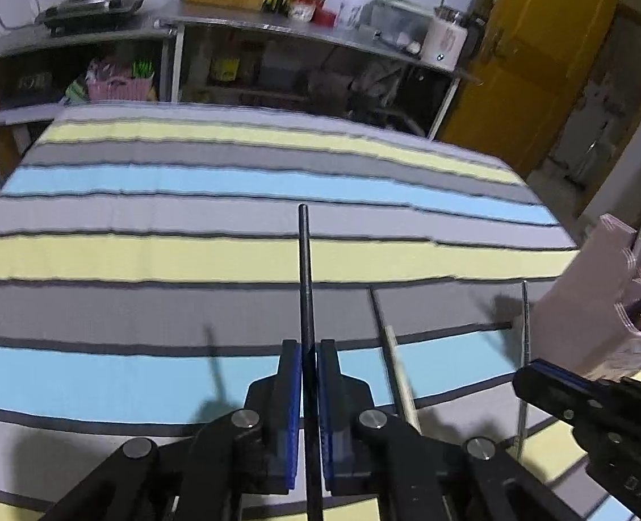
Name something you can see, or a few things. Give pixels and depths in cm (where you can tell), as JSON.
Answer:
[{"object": "black chopstick", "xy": [305, 271]}, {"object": "yellow door", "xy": [543, 50], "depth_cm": 116.0}, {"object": "metal counter", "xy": [304, 27], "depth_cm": 99.1}]

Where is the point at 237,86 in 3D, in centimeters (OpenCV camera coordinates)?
(-33.2, -70.0, 125.3)

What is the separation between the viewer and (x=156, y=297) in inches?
8.74

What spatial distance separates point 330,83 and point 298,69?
15.0cm

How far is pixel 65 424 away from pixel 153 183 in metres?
0.229

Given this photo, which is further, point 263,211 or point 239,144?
point 239,144

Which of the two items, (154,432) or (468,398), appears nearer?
(154,432)

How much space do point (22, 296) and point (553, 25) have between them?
6.292ft

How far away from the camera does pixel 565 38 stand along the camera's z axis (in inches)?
43.81

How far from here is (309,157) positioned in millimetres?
396

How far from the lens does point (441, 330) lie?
0.269 meters

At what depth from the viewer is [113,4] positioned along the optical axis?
0.680 metres

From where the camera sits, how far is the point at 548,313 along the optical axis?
0.260 meters

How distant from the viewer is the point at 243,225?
292mm

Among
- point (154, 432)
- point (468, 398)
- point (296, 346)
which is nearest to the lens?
point (296, 346)

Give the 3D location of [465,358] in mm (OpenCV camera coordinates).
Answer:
(116, 78, 256)

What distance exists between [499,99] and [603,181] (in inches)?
69.79

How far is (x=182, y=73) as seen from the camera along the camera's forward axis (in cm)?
111.6
